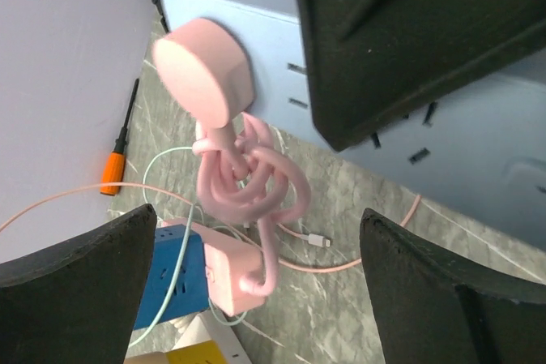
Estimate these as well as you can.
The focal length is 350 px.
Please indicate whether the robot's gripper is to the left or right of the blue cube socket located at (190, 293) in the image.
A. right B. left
A. right
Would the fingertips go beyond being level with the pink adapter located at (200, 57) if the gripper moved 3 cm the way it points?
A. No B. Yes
B. Yes
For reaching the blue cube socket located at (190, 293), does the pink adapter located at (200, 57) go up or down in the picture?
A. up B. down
B. down
